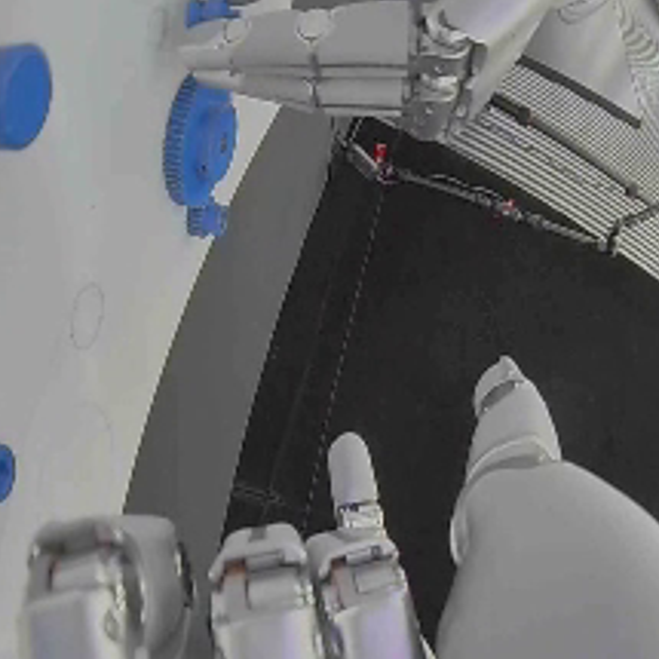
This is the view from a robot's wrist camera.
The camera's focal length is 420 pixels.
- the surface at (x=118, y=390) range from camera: 21.9 centimeters
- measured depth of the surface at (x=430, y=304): 103.7 centimeters
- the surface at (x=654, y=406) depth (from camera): 99.8 centimeters
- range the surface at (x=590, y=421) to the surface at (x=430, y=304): 52.2 centimeters
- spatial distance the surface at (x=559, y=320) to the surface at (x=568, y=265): 15.2 centimeters
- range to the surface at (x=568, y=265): 108.2 centimeters
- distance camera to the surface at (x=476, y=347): 101.3 centimeters
